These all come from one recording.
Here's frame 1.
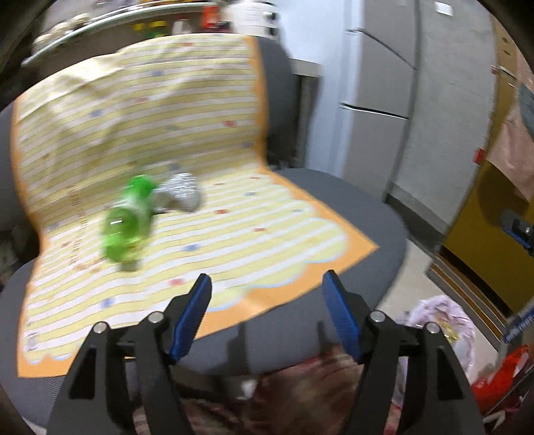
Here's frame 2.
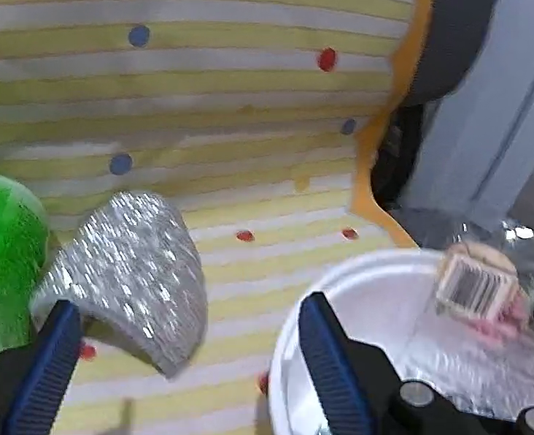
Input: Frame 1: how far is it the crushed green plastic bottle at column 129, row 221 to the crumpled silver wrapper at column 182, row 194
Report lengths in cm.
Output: Roughly 10.6 centimeters in a straight line.
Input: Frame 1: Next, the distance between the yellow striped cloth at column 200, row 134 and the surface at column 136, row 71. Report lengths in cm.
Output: It comes to 19.6 centimeters.
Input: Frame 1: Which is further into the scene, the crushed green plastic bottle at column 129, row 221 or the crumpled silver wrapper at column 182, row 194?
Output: The crumpled silver wrapper is deeper.
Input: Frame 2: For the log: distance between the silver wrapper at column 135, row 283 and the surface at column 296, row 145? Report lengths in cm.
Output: ~15.9 centimeters
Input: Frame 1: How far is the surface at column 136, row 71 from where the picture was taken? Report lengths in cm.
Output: I'd estimate 24.0 centimeters.
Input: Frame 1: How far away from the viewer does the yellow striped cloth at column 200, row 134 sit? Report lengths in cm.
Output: 37.0 centimeters from the camera.
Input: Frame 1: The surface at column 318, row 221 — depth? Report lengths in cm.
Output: It's roughly 32.0 centimeters from the lens.
